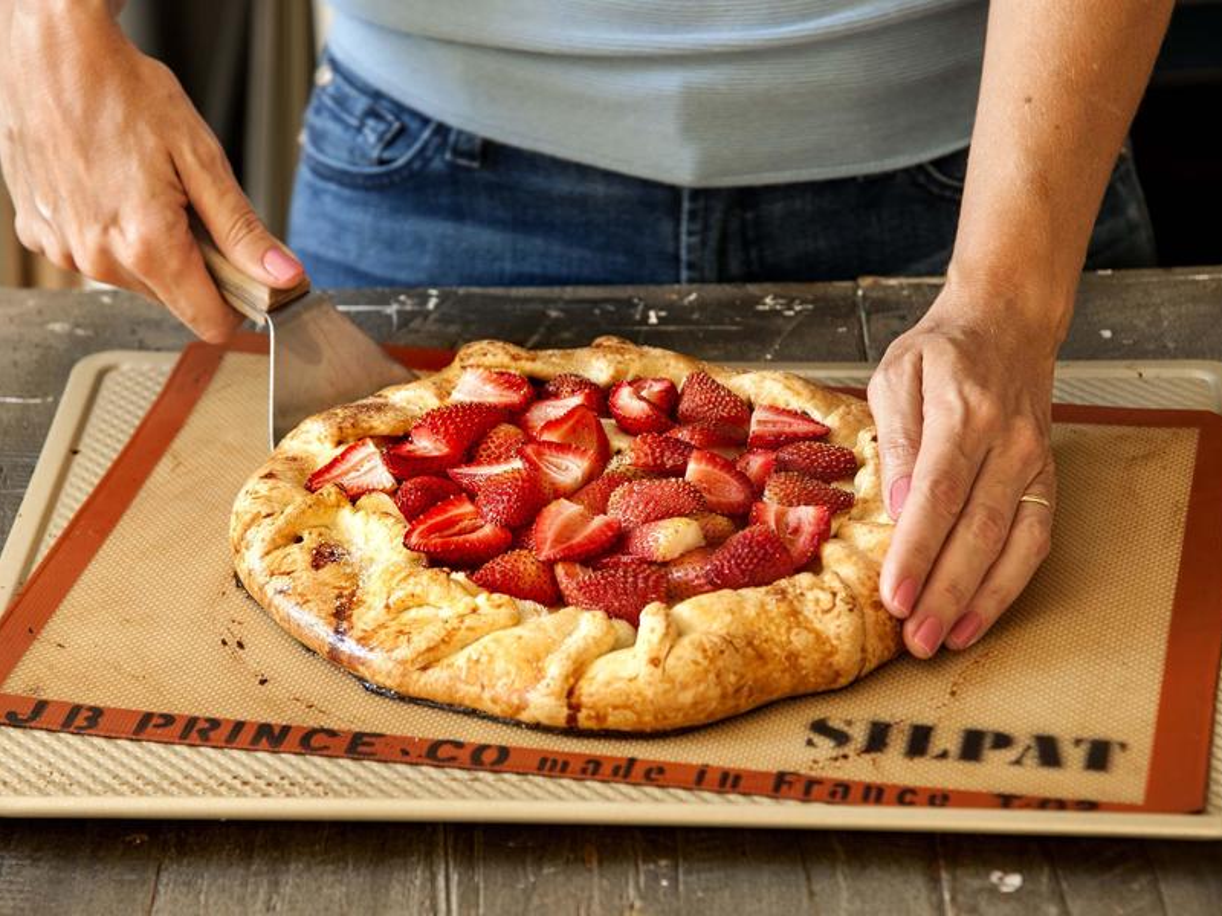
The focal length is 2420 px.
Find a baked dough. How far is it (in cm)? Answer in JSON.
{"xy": [565, 645], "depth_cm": 85.2}
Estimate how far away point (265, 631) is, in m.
0.91
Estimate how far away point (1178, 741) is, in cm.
83.2
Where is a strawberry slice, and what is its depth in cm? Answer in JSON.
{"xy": [613, 588], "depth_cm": 87.2}
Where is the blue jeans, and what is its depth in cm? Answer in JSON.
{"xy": [607, 217], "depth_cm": 113.2}
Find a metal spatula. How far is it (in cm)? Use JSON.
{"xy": [304, 347], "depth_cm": 100.0}
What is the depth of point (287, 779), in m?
0.83
